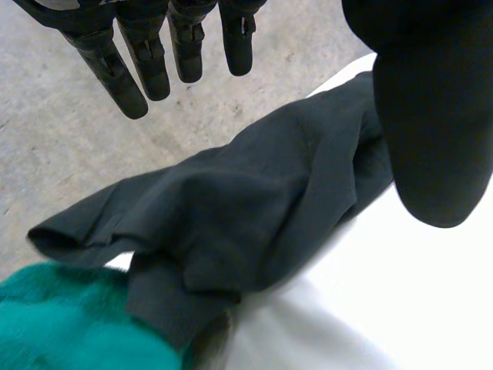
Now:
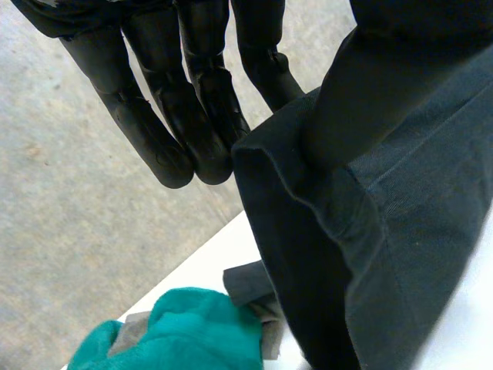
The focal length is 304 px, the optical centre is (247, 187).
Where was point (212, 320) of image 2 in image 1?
[92, 323]
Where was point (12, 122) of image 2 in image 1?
out of view
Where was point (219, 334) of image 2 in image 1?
[101, 350]
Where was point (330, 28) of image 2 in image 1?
out of view
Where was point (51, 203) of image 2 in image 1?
out of view
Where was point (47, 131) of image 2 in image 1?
out of view
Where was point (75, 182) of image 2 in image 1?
out of view
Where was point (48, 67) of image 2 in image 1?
out of view
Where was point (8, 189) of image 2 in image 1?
out of view
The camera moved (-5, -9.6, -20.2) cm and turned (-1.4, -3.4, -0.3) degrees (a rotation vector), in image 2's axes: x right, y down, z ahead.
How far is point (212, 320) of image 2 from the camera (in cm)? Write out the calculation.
Match in image 1: (92, 323)
Lens distortion: small
Without the rotation = (92, 323) rotated by (1.4, 3.4, 0.3) degrees = (115, 310)
Shift in x = 115 - 212 = -97 px
Pixels from centre = 115 - 247 = -132 px
Depth = (focal length * move right - pixels from centre * move ahead) / shift = (304 * (-5) - (-132) * (-20.2)) / (-97) = (-1520 - 2666.4) / (-97) = -4186.4 / (-97) = 43.2 cm
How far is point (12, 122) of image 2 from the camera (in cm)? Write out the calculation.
Match in image 1: out of view, so can't triangulate
Estimated depth: about 57.8 cm
